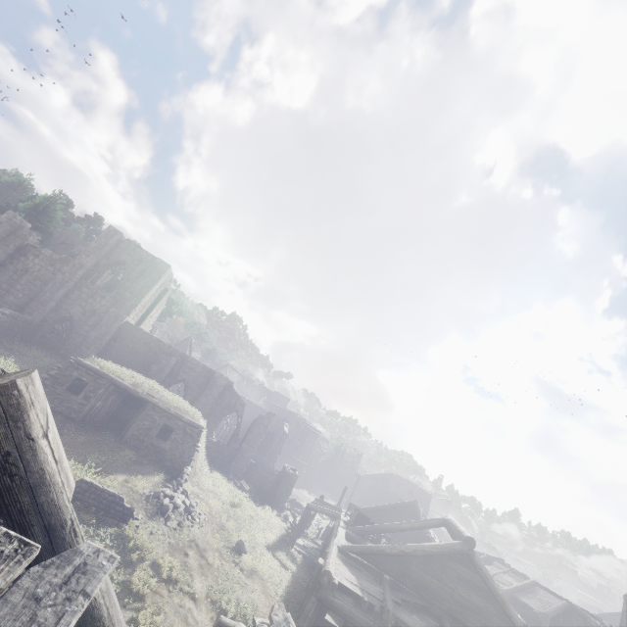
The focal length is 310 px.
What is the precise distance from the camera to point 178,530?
13.6 metres

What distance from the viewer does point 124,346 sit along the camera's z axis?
2595 centimetres

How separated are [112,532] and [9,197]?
256 ft

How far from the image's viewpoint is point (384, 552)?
12.5m

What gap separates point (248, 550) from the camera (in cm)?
1535

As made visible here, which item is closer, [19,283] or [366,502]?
[19,283]

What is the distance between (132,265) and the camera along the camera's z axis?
1080 inches

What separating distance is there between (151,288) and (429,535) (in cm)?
2863

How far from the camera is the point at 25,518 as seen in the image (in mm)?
2404

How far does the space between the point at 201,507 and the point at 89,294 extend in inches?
772

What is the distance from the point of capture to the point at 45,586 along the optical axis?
169cm

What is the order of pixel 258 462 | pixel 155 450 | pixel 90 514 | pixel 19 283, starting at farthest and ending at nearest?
pixel 258 462, pixel 19 283, pixel 155 450, pixel 90 514

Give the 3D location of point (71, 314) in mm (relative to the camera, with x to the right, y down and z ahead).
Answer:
(-19360, 117, 25031)

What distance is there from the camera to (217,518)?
1678 centimetres

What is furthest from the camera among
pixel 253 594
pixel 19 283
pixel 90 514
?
pixel 19 283

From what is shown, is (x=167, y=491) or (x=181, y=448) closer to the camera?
(x=167, y=491)

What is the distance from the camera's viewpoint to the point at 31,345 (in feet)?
76.8

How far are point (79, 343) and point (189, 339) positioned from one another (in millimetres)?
32162

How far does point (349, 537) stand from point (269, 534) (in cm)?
596

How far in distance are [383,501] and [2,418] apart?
6551 cm

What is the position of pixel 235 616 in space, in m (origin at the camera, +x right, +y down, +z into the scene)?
(-2.85, 11.09, 11.47)

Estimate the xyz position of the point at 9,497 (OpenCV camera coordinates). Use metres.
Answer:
(-2.29, 1.38, 2.36)

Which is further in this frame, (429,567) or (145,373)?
(145,373)
